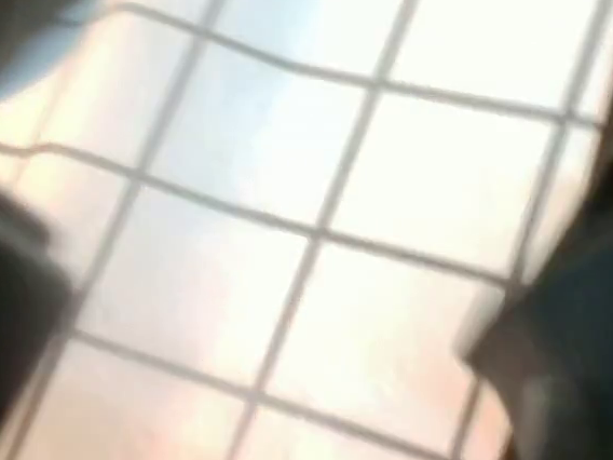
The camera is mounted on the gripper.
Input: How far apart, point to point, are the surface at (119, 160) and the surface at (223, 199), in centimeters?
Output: 3cm
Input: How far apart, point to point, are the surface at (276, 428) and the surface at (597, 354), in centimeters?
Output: 8cm
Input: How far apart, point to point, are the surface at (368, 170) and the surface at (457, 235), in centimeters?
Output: 3cm
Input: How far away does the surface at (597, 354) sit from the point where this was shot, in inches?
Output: 7in
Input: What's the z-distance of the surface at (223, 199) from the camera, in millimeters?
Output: 242mm
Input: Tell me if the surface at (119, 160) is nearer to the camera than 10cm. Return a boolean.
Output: false
